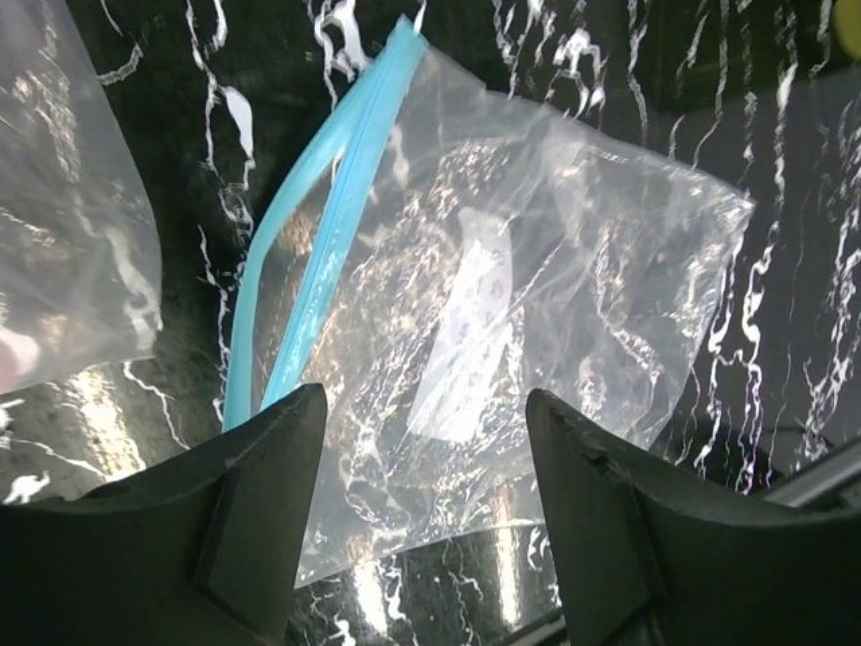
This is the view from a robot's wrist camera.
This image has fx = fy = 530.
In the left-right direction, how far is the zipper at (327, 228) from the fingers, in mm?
36 mm left
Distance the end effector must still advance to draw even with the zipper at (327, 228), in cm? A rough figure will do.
7 cm
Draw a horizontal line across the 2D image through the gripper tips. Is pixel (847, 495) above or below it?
below
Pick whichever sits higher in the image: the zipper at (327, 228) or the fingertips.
the zipper at (327, 228)
